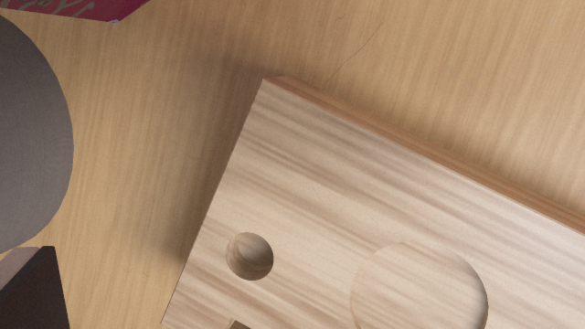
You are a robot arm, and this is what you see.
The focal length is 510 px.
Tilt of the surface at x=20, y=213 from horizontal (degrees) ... 90
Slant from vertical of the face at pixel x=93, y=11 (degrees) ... 0
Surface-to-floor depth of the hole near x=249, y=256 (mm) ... 12
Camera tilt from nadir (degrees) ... 18
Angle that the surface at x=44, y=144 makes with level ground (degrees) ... 90
